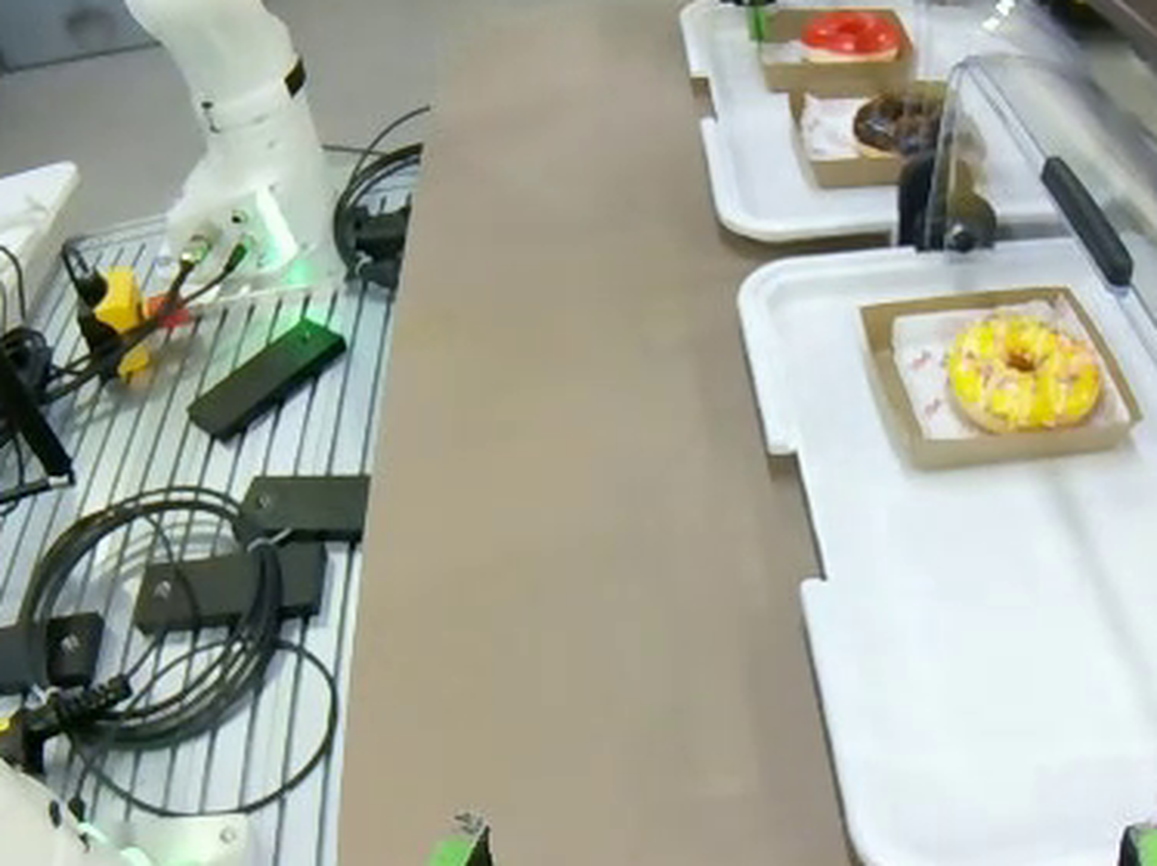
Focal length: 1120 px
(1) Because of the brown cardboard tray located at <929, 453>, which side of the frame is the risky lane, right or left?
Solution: Right.
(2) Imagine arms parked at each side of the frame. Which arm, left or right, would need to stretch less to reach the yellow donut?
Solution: Right.
